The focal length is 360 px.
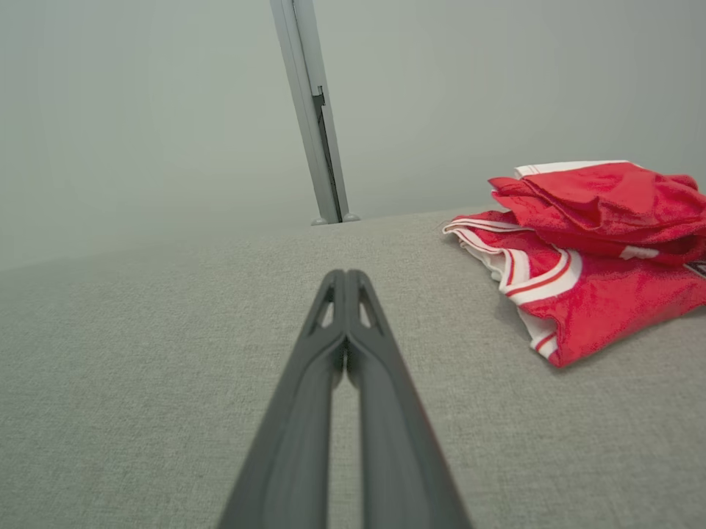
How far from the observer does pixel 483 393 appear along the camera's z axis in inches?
8.67

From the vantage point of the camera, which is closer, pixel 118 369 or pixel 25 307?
pixel 118 369

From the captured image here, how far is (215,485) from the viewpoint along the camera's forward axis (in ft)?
0.65

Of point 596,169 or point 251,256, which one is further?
point 251,256

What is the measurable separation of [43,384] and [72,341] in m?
0.05

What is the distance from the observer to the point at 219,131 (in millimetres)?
692

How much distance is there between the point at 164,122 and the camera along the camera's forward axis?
69.0 centimetres

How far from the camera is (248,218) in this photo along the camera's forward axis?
0.79m

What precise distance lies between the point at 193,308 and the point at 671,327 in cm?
38.4

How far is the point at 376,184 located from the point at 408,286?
0.45 metres

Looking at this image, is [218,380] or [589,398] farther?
[218,380]

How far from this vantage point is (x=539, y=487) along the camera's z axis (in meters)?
0.17

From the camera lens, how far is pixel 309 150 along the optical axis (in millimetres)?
705

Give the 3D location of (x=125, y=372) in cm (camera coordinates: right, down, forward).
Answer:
(-18.1, 8.6, 28.0)

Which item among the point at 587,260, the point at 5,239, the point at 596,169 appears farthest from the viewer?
the point at 5,239

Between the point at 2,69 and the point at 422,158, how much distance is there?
0.84 metres

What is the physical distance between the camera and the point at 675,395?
7.95 inches

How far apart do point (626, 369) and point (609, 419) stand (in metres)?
0.04

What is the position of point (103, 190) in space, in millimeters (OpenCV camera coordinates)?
(-556, -165, 780)

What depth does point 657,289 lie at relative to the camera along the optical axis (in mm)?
241

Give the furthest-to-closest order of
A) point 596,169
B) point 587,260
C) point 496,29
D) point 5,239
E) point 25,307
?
point 5,239
point 496,29
point 25,307
point 596,169
point 587,260

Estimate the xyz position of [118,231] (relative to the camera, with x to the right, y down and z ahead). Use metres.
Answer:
(-0.556, -0.079, 0.836)

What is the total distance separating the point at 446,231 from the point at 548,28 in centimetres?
45.2
